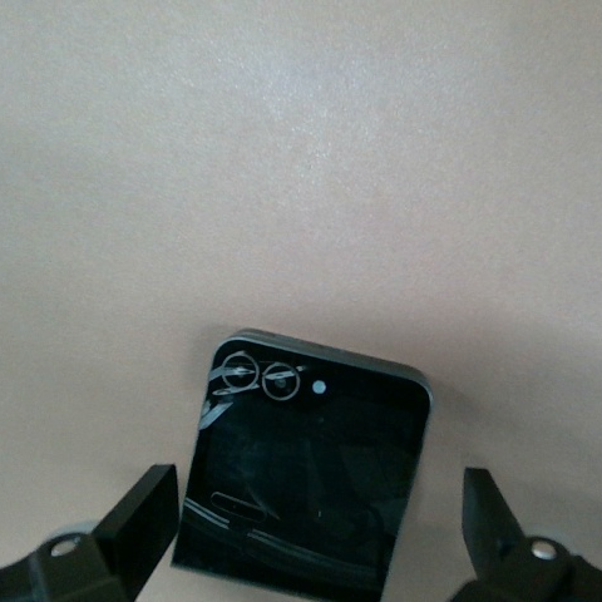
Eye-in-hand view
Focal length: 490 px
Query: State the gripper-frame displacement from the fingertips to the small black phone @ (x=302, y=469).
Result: 7 millimeters left, 7 millimeters up and 7 millimeters back
